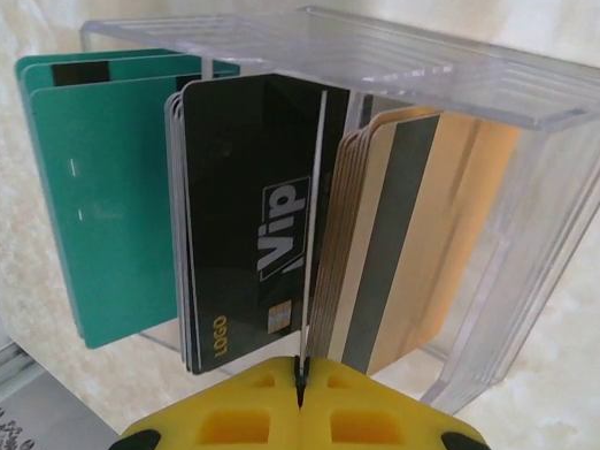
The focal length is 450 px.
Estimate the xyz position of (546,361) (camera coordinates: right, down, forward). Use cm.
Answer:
(8.0, 4.4, 14.6)

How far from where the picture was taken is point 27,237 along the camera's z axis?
34.2cm

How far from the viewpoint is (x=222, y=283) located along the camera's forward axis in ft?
0.402

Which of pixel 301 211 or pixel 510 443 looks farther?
pixel 510 443

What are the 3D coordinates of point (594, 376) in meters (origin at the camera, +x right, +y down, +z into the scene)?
(0.091, 0.047, 0.139)

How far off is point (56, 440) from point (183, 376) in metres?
0.318

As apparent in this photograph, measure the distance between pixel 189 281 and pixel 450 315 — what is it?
9.2 cm

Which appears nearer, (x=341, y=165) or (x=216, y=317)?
(x=341, y=165)

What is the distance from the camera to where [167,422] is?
6.6 cm

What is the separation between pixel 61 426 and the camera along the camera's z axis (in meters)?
0.514

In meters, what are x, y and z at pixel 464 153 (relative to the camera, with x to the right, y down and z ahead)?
(0.038, -0.016, 0.104)

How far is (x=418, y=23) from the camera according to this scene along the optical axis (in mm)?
123

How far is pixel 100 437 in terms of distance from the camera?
51.0 cm

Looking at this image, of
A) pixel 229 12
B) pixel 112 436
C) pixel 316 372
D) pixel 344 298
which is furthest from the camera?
pixel 112 436

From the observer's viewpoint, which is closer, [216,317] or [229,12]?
[216,317]

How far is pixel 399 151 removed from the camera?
91mm

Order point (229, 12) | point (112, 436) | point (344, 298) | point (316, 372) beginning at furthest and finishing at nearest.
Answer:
point (112, 436), point (229, 12), point (344, 298), point (316, 372)

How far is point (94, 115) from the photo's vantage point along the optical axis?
11.4cm

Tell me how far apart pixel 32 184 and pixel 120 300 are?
0.666 ft

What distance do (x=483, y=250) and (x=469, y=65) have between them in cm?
6.0

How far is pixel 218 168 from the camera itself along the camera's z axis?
4.03 inches

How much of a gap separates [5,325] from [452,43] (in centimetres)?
53.0

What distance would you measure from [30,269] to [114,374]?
110mm
